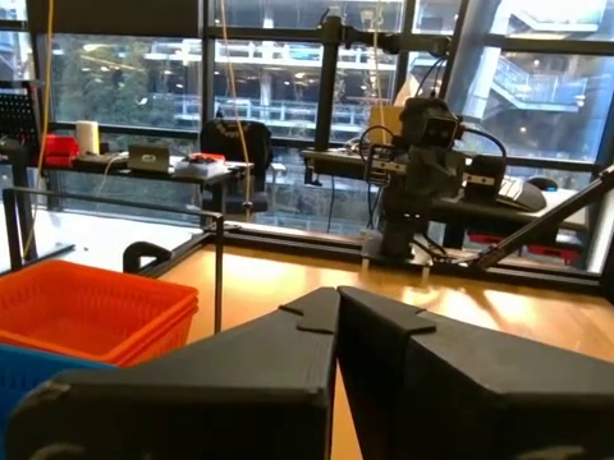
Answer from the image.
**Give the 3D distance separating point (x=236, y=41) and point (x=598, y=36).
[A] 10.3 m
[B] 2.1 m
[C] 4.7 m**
[B]

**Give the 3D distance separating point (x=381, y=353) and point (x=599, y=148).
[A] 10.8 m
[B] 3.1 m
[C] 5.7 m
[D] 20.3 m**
[B]

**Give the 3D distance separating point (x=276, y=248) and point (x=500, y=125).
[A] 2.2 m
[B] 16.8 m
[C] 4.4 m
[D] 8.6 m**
[A]

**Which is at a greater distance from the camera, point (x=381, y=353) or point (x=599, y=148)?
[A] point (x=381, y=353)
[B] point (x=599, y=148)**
[B]

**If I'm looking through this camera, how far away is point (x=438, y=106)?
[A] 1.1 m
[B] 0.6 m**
[B]

